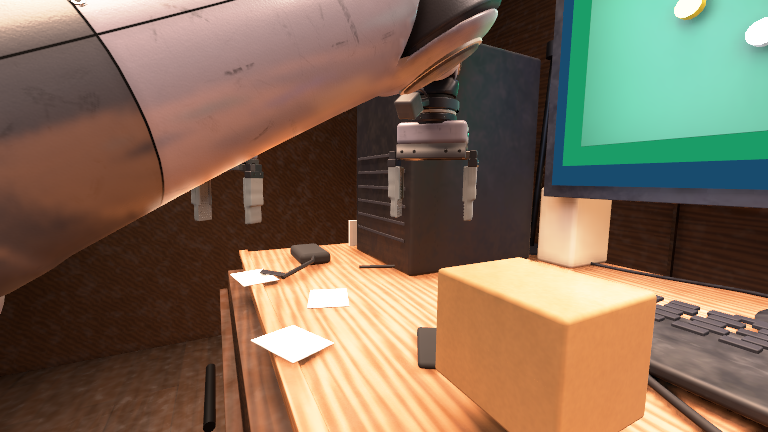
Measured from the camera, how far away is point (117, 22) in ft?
0.291

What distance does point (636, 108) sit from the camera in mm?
758

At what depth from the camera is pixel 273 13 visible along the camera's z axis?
4.32 inches

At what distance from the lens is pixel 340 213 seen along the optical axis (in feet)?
7.879

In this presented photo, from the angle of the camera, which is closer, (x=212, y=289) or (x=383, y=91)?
(x=383, y=91)

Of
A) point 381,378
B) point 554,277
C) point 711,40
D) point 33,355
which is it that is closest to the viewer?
point 554,277

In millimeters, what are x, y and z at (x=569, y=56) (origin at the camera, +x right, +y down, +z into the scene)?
(516, -444, 903)

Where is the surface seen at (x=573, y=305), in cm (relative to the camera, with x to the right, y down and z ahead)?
(14.8, 7.0, 25.3)

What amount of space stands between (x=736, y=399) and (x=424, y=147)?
0.467 meters

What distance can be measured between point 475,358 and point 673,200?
0.713 metres

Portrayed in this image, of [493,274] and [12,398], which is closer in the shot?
[493,274]

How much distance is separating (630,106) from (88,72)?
0.976m

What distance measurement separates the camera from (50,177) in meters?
0.086

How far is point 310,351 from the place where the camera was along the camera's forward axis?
1.661 ft

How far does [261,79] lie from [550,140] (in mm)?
1038

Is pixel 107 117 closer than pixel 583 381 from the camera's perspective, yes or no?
Yes

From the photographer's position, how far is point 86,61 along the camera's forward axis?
0.085m

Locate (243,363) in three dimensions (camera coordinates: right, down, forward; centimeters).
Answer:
(-25.6, 26.9, 59.2)

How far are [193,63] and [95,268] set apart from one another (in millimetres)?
2295

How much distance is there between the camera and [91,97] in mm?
86

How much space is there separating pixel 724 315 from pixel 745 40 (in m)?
0.506

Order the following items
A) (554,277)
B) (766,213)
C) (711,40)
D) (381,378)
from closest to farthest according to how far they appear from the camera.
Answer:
1. (554,277)
2. (381,378)
3. (711,40)
4. (766,213)

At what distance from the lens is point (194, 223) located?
1.976 m
